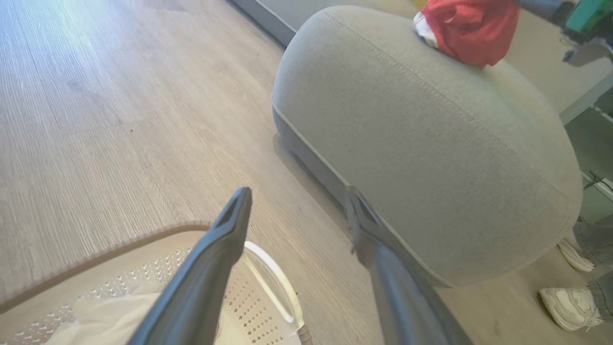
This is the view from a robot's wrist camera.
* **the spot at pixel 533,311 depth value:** 616 mm
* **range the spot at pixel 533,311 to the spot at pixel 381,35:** 843 mm
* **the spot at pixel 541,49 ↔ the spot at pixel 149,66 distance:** 1902 mm
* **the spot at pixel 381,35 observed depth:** 391 mm
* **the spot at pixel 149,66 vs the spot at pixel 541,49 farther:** The spot at pixel 541,49
